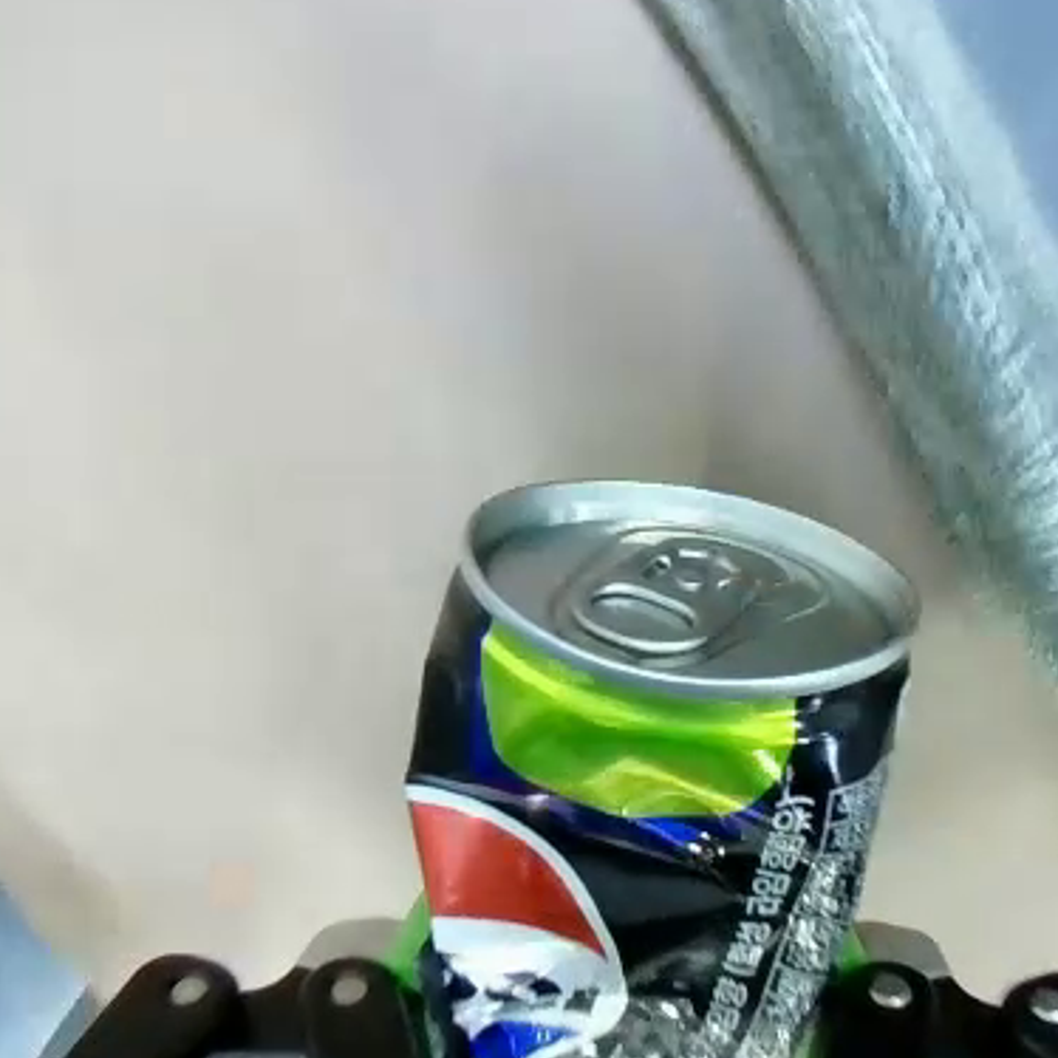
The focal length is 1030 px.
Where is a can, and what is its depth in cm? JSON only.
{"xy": [663, 683], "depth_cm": 9.8}
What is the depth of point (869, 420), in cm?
17.1
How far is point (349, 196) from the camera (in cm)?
16.3
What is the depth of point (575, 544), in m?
0.121
